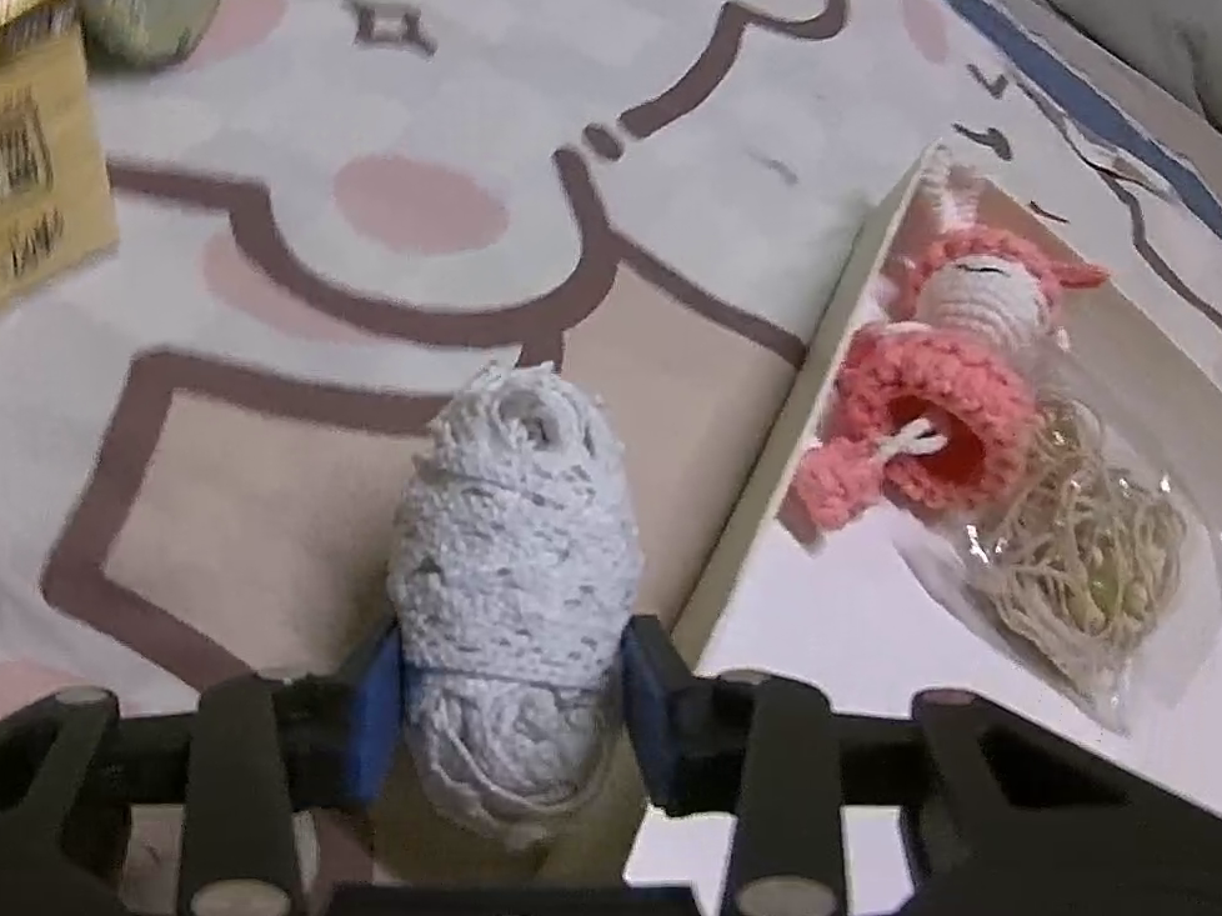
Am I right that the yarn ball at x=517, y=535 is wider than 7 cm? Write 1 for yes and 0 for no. 0
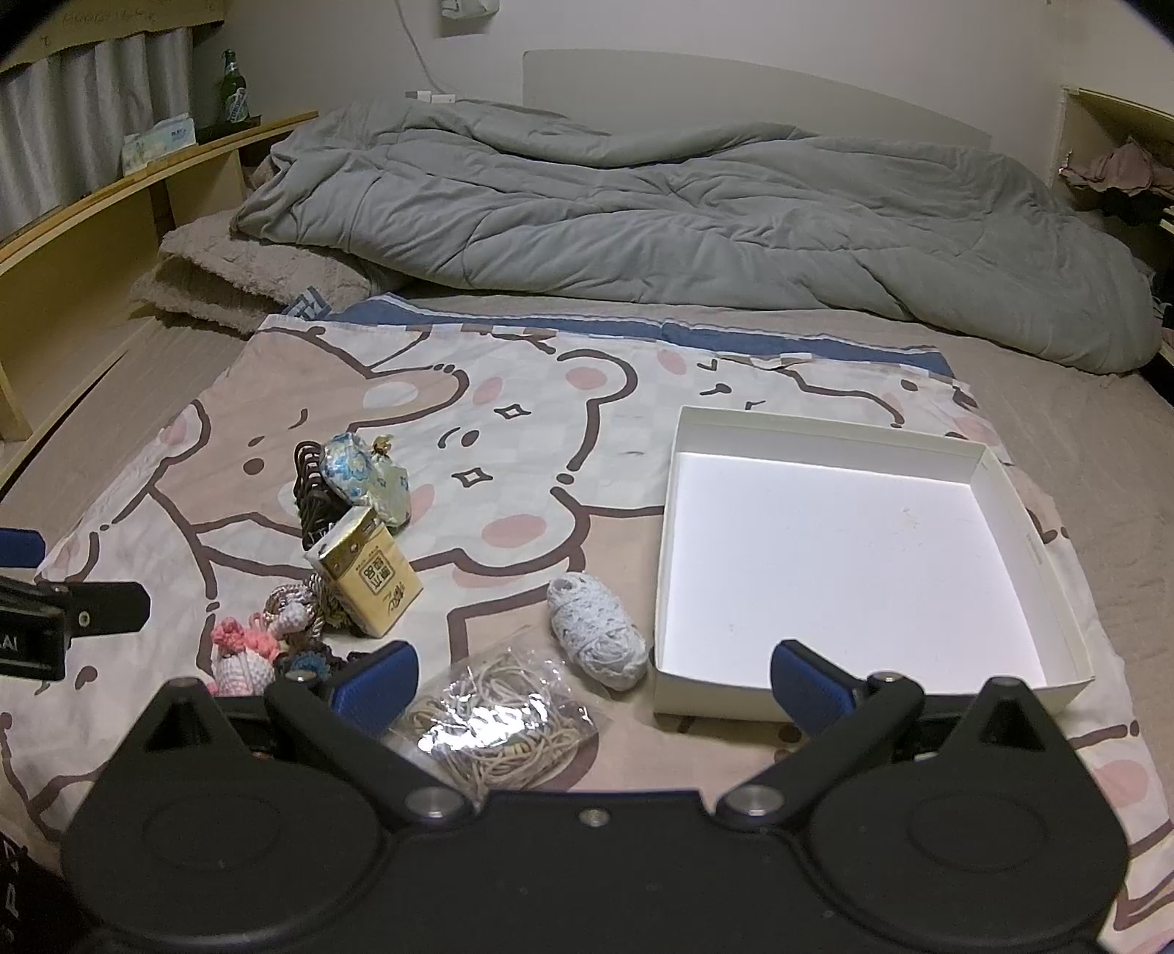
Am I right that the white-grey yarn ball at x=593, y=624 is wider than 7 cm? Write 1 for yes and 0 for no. 0
